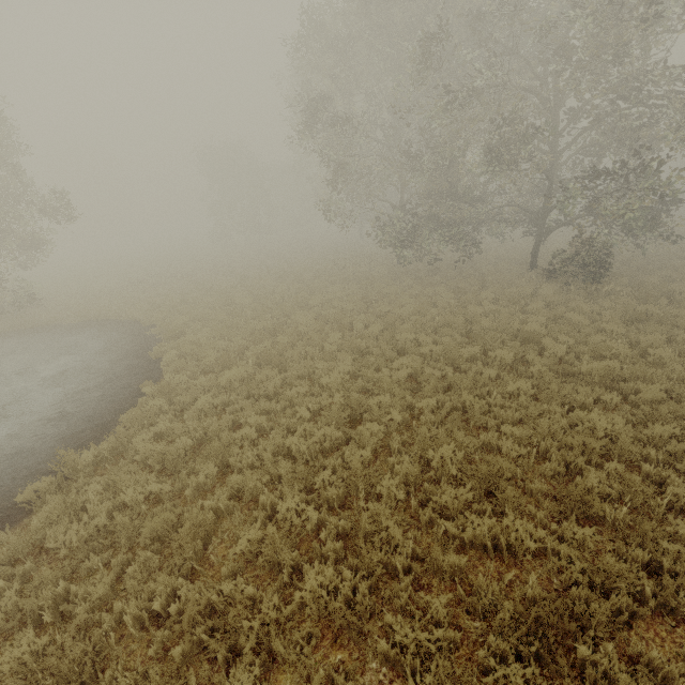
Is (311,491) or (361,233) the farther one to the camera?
(361,233)

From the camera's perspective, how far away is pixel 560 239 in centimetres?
2886

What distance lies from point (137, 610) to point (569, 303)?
1533 centimetres

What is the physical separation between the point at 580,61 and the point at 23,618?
21512 mm

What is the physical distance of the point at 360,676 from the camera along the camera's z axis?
12.4ft

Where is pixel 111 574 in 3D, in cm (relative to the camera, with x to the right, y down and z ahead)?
(-318, 320, 473)

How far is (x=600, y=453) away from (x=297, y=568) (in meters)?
5.58

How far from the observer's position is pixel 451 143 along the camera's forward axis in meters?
17.5

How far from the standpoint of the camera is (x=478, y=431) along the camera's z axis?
293 inches

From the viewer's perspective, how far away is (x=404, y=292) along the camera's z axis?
1705 centimetres

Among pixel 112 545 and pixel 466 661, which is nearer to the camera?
pixel 466 661

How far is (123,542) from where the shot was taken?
5.19 m

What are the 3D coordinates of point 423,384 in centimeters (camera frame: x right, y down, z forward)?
(202, 106, 855)

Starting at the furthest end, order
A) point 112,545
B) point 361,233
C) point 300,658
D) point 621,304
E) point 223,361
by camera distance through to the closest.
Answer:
point 361,233 > point 621,304 > point 223,361 > point 112,545 > point 300,658

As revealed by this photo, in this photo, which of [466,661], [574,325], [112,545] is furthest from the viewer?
[574,325]

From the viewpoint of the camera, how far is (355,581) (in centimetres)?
443

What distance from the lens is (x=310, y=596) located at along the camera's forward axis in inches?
163

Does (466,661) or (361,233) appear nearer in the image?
(466,661)

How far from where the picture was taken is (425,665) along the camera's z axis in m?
3.58
